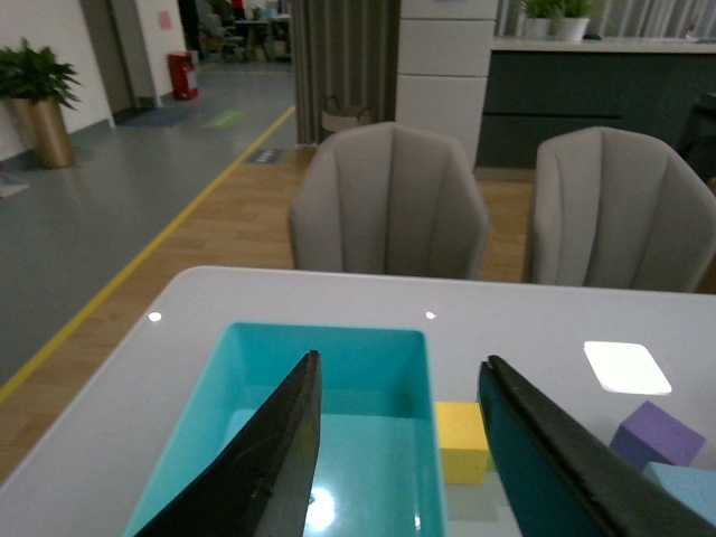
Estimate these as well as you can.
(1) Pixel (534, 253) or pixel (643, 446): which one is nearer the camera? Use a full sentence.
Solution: Looking at pixel (534, 253) and pixel (643, 446), what sits nearer the lens is pixel (643, 446).
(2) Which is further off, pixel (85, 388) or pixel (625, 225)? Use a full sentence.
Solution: Between pixel (85, 388) and pixel (625, 225), the more distant from the lens is pixel (625, 225).
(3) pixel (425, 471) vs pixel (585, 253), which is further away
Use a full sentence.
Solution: Between pixel (425, 471) and pixel (585, 253), the more distant from the lens is pixel (585, 253).
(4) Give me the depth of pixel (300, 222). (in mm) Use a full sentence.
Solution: From where the picture was taken, pixel (300, 222) is about 925 millimeters away.
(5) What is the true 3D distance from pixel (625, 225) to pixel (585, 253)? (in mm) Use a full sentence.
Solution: Measured point to point, pixel (625, 225) and pixel (585, 253) are 99 millimeters apart.
